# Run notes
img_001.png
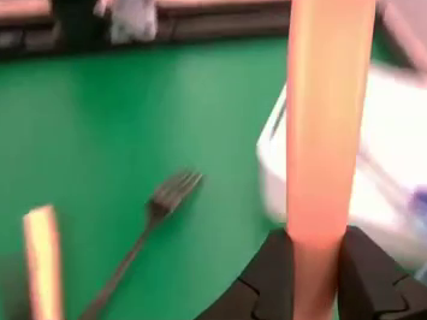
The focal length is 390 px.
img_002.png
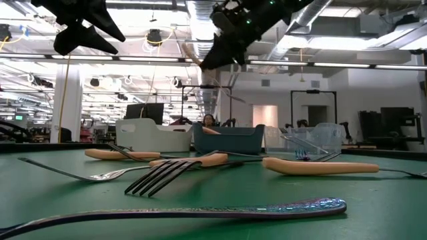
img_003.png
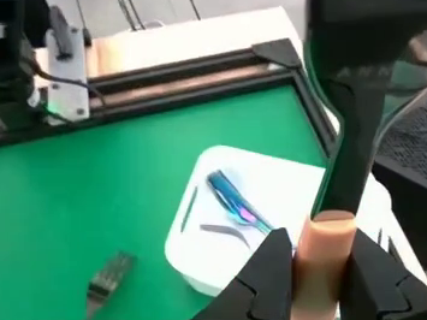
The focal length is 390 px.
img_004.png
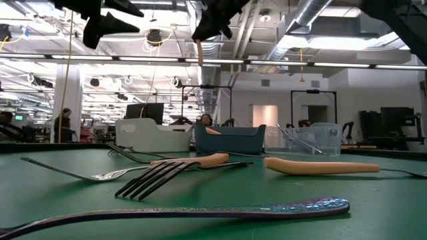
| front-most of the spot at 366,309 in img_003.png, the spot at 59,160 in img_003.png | spot at 366,309 in img_003.png |
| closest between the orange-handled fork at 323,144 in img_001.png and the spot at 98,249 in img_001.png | orange-handled fork at 323,144 in img_001.png |
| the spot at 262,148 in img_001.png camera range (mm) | 285 |
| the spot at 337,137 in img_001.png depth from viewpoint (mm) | 81 |
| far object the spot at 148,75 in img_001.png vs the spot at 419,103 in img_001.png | spot at 148,75 in img_001.png |
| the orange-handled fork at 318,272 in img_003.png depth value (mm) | 85 |
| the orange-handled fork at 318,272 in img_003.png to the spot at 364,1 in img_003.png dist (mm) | 57 |
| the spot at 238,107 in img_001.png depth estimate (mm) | 428 |
